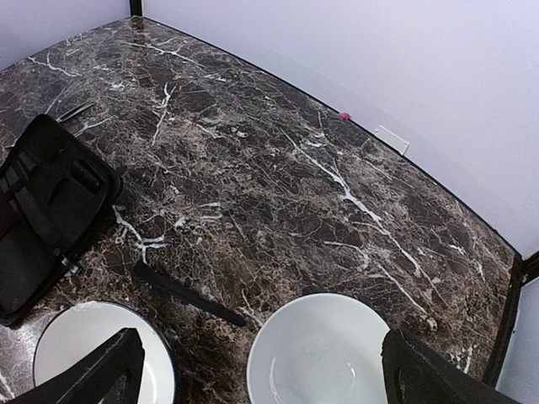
Prompt: The case at (42, 202) sits on which side of the fingers, left or right?
a: left
b: right
Response: a

Prompt: How far must I push the gripper forward so the fingertips line up with the case at (42, 202)?
a: 17.6 cm
b: 31.4 cm
Response: a

